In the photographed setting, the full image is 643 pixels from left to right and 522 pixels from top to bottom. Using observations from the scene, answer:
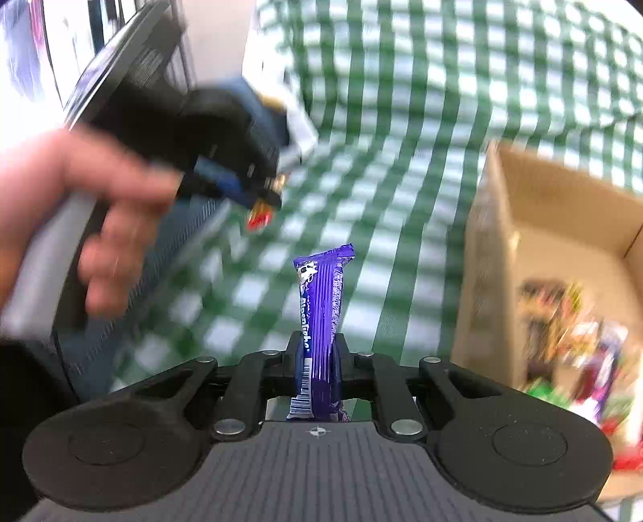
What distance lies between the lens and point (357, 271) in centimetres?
33.6

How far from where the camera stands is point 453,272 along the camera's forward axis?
328mm

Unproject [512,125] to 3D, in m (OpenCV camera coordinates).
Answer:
(0.344, -0.256, 0.406)

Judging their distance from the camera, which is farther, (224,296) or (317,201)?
(317,201)

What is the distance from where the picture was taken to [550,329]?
17.6 centimetres

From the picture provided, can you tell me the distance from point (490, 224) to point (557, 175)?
168mm

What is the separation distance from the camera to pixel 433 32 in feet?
1.285

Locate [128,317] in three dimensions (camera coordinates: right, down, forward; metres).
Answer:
(-0.198, 0.051, 0.265)

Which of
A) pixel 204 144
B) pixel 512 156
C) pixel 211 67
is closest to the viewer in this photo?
pixel 204 144

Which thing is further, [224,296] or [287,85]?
[287,85]

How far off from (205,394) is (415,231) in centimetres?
35.4

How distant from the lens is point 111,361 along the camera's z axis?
0.770 ft

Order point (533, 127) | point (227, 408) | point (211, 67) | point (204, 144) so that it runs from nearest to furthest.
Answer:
point (227, 408), point (204, 144), point (533, 127), point (211, 67)

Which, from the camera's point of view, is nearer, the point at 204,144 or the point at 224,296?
the point at 204,144

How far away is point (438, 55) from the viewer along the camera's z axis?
0.406 m

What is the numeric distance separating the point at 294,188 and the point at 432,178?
8.96 inches

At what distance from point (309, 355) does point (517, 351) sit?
3.86 inches

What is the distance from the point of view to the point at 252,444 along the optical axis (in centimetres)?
5.1

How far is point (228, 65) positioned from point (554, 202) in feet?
3.001

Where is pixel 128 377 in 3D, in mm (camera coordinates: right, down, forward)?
(-178, 101, 227)

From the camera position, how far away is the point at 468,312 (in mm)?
235

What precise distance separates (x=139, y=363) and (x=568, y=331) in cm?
39.6

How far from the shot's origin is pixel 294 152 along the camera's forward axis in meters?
0.447
